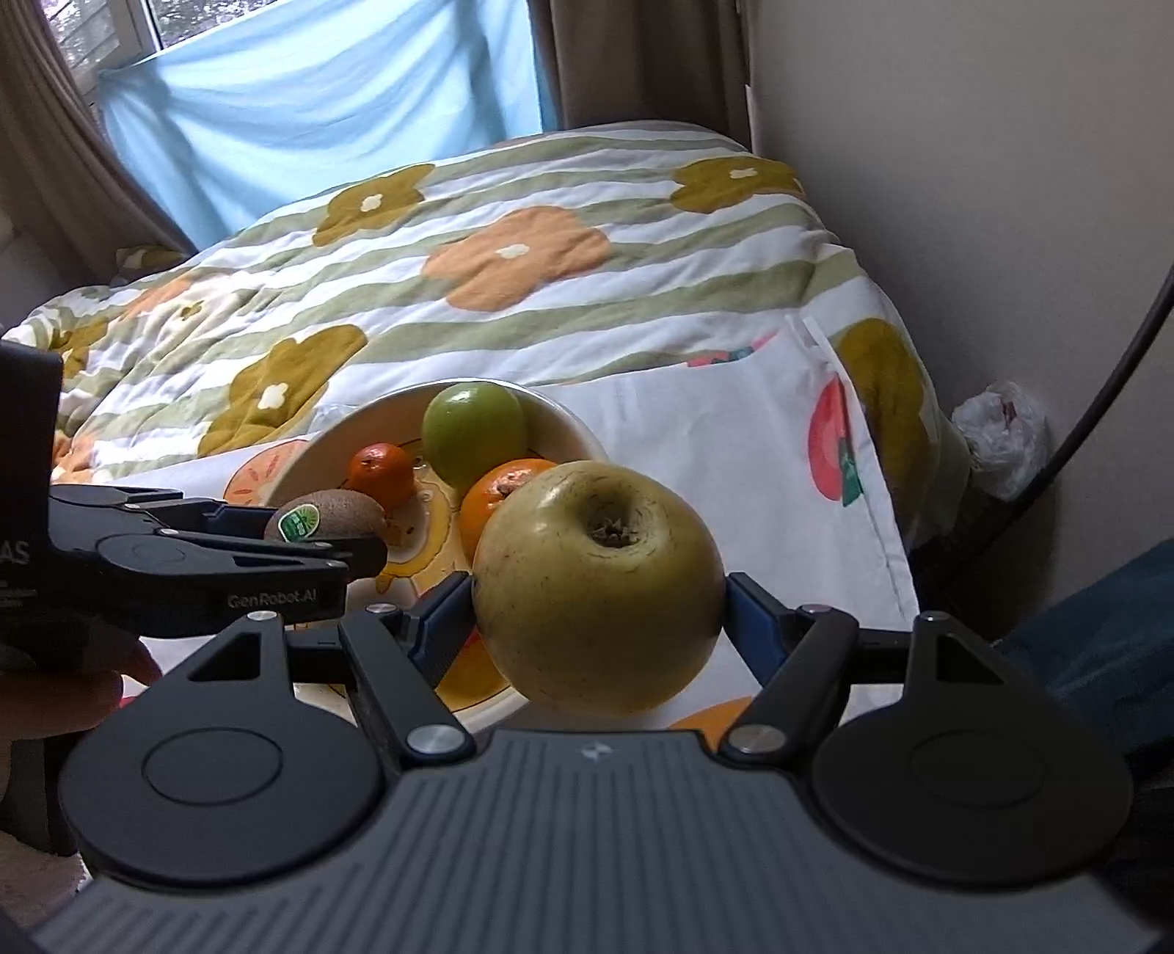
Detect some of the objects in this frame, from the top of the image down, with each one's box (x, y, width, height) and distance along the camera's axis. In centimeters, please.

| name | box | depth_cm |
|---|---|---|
| light blue cloth | [98, 0, 456, 248] | 106.8 |
| brown curtain | [530, 0, 220, 148] | 105.7 |
| striped floral blanket | [7, 123, 958, 411] | 74.3 |
| white fruit-print tablecloth | [0, 317, 918, 603] | 27.4 |
| round plate | [266, 380, 340, 354] | 26.2 |
| green apple | [421, 382, 107, 115] | 25.2 |
| clear plastic bag | [952, 382, 96, 119] | 55.0 |
| orange fruit | [343, 443, 72, 68] | 26.3 |
| orange fruit | [459, 458, 97, 105] | 22.0 |
| green apple | [473, 461, 252, 255] | 10.6 |

